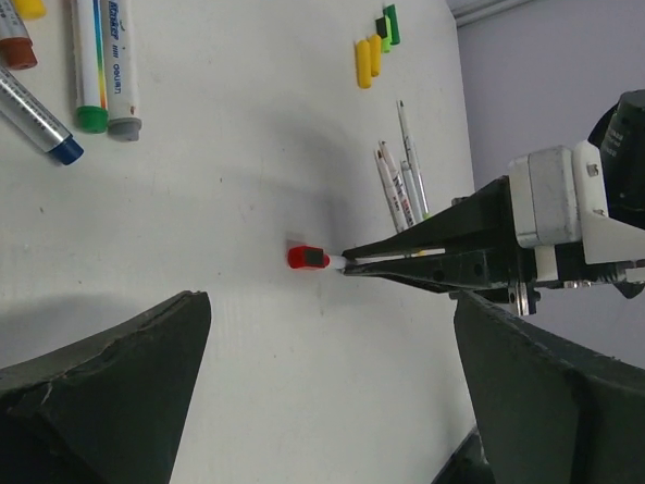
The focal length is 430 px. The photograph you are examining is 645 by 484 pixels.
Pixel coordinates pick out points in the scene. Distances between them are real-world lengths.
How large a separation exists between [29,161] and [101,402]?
10.6cm

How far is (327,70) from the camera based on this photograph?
343mm

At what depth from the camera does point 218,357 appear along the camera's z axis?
209mm

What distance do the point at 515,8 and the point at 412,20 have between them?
14.42 inches

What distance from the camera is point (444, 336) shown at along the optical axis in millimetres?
516

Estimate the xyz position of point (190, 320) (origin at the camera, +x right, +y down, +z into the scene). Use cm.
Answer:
(-4.1, 2.4, 13.2)

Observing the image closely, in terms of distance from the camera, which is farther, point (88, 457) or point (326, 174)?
point (326, 174)

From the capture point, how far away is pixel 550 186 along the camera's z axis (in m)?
0.182

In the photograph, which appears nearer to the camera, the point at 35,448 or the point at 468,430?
the point at 35,448

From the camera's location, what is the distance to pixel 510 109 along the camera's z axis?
0.788 metres

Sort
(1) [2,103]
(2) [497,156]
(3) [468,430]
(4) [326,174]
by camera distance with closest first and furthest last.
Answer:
1. (1) [2,103]
2. (4) [326,174]
3. (3) [468,430]
4. (2) [497,156]

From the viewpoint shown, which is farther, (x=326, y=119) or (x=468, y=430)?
(x=468, y=430)

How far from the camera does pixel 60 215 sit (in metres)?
0.154

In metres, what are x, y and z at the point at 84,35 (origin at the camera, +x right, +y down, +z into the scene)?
(-0.090, -0.078, 0.161)

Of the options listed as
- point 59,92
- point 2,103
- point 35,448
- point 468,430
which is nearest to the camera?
point 35,448

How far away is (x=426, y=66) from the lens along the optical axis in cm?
59.4

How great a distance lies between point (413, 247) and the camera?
276 millimetres

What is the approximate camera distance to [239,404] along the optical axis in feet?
0.711

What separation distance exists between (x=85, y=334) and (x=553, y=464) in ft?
0.500

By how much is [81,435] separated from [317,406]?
215 millimetres

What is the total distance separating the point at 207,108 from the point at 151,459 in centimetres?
17.2

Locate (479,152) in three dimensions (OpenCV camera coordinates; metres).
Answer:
(0.300, -0.171, 0.812)

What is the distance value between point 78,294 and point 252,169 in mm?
122
